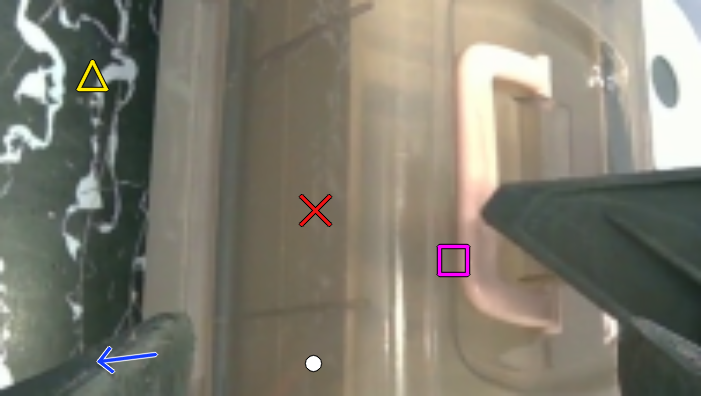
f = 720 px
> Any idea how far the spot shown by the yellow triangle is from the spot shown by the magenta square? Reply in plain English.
That's roughly 10.0 inches.
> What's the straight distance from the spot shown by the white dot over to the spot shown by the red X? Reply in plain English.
They're about 2.2 inches apart.
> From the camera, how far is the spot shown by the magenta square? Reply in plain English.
10.4 inches, roughly.
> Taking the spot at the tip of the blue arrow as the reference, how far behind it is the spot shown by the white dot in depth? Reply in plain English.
Around 5.5 inches deeper.
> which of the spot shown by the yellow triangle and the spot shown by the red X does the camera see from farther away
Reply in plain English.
The more distant is the spot shown by the yellow triangle.
